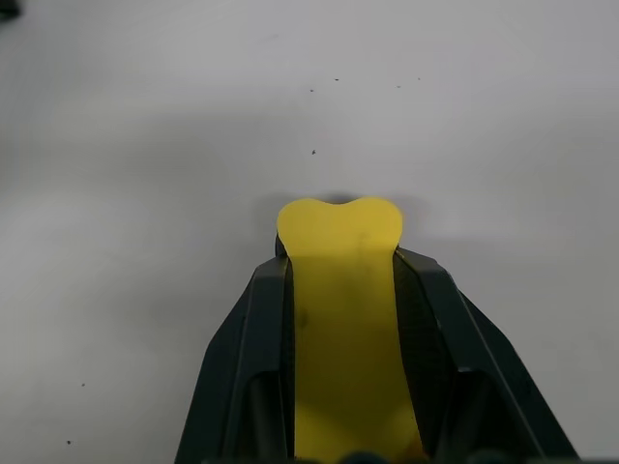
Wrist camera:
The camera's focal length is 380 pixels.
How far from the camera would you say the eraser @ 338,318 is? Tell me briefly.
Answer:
The range from the camera to the eraser @ 338,318 is 0.090 meters.
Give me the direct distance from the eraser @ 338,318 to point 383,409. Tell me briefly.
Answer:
A straight line from the eraser @ 338,318 to point 383,409 would be 0.022 meters long.
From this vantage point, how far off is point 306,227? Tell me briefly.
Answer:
The estimated depth of point 306,227 from the camera is 0.097 meters.
